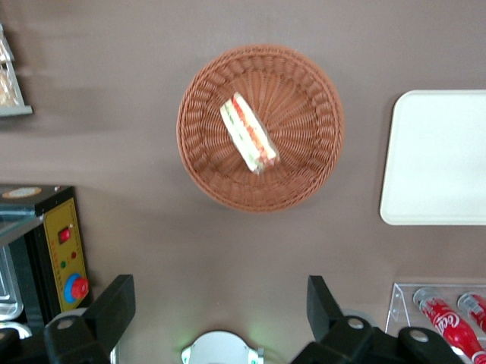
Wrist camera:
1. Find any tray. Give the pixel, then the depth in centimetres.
(437, 156), 57.3 centimetres
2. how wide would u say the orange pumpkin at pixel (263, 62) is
I don't see the orange pumpkin anywhere in the frame.
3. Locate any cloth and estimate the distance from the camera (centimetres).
I don't see any cloth in this image.
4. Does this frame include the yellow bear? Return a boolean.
False
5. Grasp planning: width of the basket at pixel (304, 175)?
29.2 centimetres
